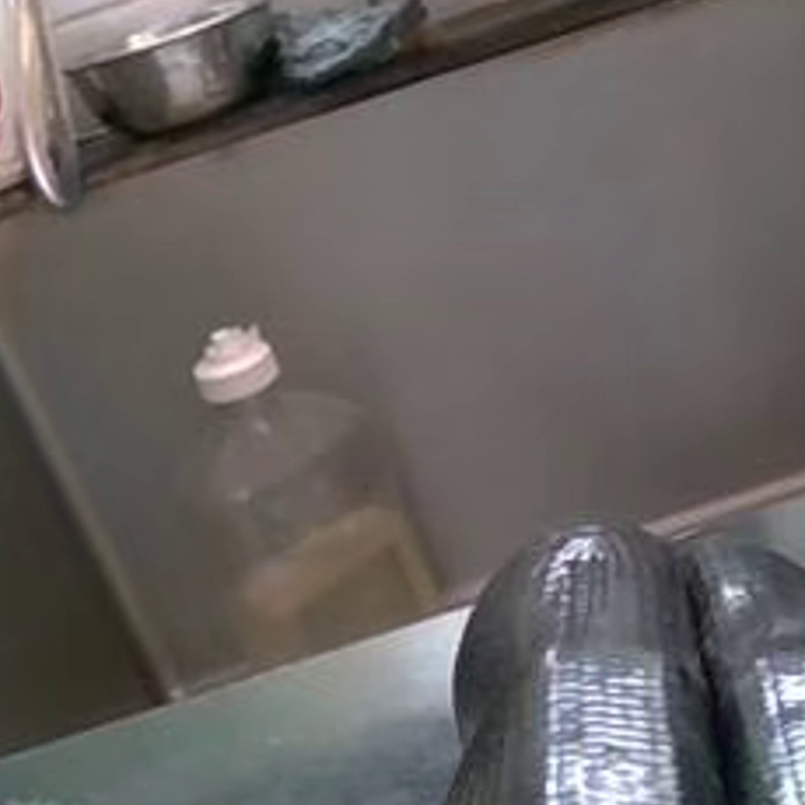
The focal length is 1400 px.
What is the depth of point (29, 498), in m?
0.54
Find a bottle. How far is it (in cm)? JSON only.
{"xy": [299, 477], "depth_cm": 52.0}
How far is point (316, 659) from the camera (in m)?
0.17
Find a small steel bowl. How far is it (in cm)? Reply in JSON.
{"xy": [176, 75], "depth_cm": 52.7}
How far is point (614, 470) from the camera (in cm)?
61.6
